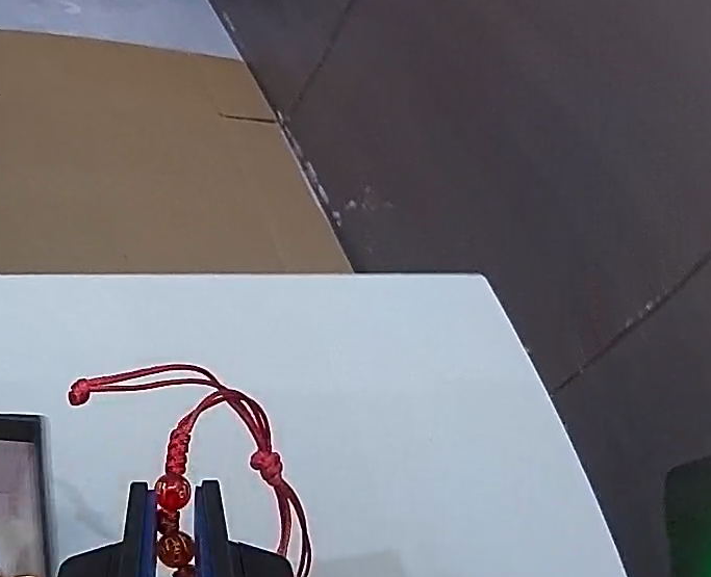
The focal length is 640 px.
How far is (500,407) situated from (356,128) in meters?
0.827

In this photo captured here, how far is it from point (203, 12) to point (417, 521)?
1.515 metres

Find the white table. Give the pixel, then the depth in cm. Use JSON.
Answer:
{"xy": [376, 379], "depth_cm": 32.4}

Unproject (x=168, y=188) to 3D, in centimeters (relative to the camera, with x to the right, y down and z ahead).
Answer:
(-30.1, -16.7, 100.9)

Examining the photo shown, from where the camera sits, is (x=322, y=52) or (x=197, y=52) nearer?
(x=322, y=52)

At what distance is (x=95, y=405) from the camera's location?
232 millimetres

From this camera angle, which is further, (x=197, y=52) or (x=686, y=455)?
(x=197, y=52)

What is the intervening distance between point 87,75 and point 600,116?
90.7 cm

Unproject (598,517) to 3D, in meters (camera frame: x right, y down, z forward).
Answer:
(0.154, 0.129, 0.351)

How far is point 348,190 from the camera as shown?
1.130 metres

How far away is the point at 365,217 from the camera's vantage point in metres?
1.091

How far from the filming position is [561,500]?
0.342 m

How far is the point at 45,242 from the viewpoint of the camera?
0.811 m

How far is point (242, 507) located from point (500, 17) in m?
0.820

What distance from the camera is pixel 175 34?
1.367 m

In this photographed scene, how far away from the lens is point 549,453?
0.361m

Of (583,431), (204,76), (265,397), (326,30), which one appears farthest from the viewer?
(204,76)

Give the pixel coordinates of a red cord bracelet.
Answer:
(180, 503)

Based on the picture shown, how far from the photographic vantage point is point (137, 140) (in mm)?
1049
